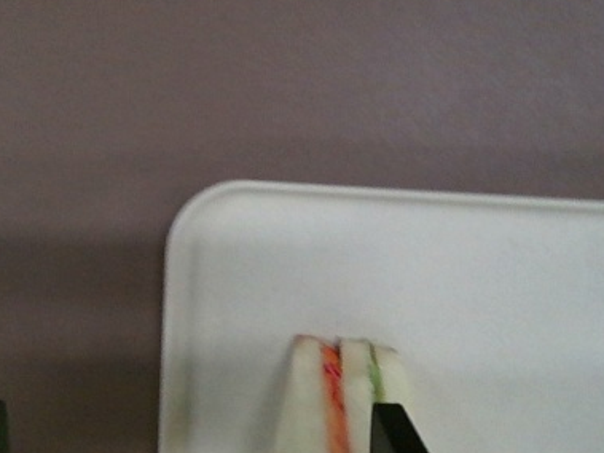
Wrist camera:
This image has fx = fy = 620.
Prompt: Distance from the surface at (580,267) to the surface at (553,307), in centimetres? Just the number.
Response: 2.1

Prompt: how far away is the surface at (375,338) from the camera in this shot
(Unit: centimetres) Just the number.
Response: 28.2

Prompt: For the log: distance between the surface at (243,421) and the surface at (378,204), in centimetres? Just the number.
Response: 11.7

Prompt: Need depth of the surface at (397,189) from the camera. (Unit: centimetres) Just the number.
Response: 27.7

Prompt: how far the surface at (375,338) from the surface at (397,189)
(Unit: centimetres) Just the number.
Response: 6.8

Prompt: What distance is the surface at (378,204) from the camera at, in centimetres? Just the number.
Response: 27.6

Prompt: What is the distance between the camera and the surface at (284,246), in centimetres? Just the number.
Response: 27.7

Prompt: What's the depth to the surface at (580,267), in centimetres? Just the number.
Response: 28.1

